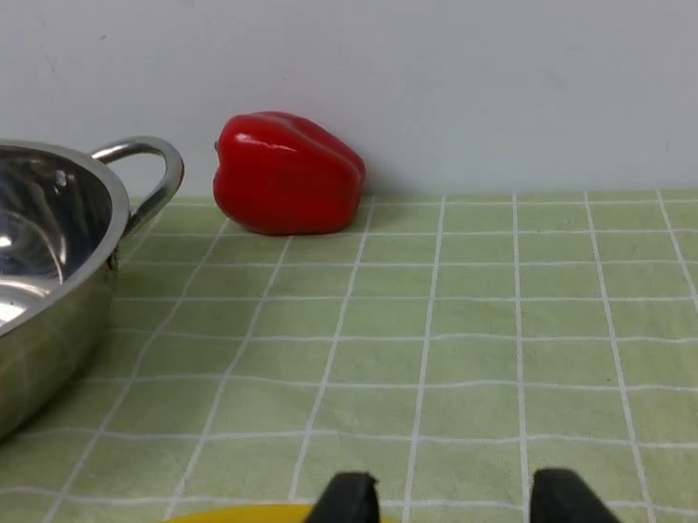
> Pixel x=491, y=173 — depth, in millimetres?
588
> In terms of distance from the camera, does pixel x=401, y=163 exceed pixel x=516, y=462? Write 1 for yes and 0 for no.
1
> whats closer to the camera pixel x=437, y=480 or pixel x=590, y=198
pixel x=437, y=480
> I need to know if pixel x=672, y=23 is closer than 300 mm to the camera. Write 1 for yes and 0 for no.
0
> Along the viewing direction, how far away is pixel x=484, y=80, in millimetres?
555
